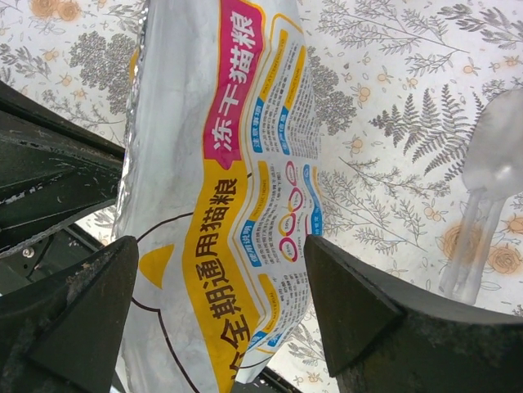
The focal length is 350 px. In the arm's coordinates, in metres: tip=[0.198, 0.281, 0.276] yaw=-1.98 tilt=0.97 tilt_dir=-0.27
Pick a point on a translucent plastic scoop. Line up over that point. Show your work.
Translucent plastic scoop: pixel (501, 161)
Where the gripper would land: (243, 239)
Error right in the picture ≈ 0.239 m
Error up in the picture ≈ 0.074 m
Picture right, in the arm's axes = (cos(yaw), sin(yaw)) = (cos(-1.98), sin(-1.98)) = (-0.398, -0.917)
Picture up, in the arm's axes = (-sin(yaw), cos(yaw)) = (0.917, -0.398)
Move = error right × picture right + error up × picture up = 0.239 × (-0.398, -0.917) + 0.074 × (0.917, -0.398) = (-0.027, -0.249) m
Goal = tip + move = (0.198, 0.281) + (-0.027, -0.249) = (0.171, 0.032) m
Distance to move = √((-0.027)² + (-0.249)²) = 0.250 m
Already lined up (within 0.02 m)? 0.250 ≥ 0.02, so no
